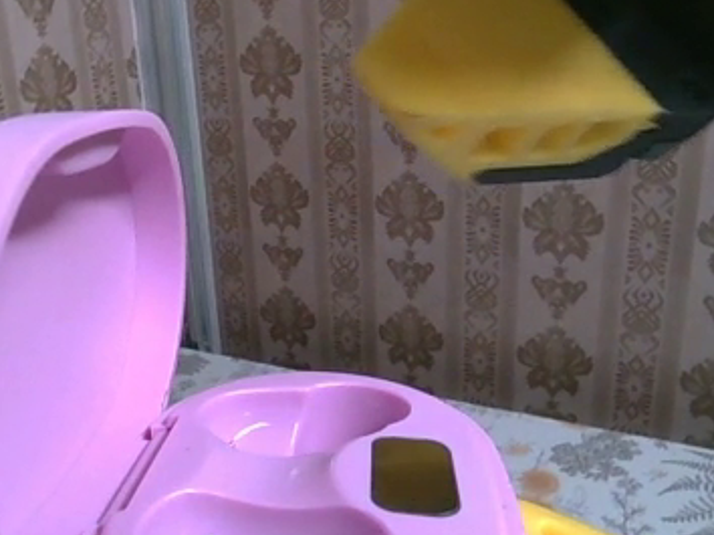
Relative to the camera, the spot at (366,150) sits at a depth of 75.1 cm.
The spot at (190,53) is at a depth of 78.9 cm.
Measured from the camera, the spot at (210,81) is 79.4 cm away.
